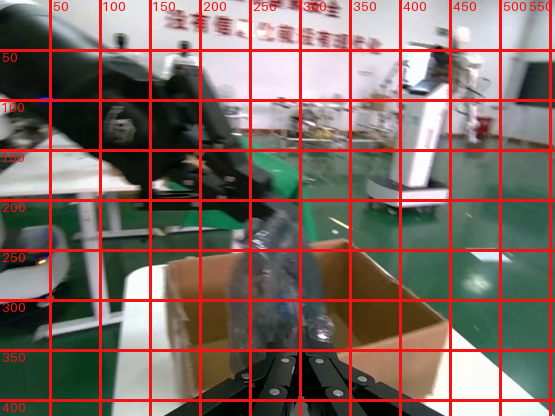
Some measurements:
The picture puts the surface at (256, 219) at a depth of 0.23 m.
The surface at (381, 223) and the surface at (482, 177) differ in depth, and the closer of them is the surface at (381, 223).
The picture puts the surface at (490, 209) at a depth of 3.39 m.
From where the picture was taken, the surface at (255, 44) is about 5.66 m away.
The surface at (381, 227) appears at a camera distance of 2.84 m.
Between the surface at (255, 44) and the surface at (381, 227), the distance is 4.25 m.
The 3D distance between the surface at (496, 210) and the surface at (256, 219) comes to 3.84 m.
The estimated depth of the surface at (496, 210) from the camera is 3.38 m.
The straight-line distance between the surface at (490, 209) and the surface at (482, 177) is 1.33 m.
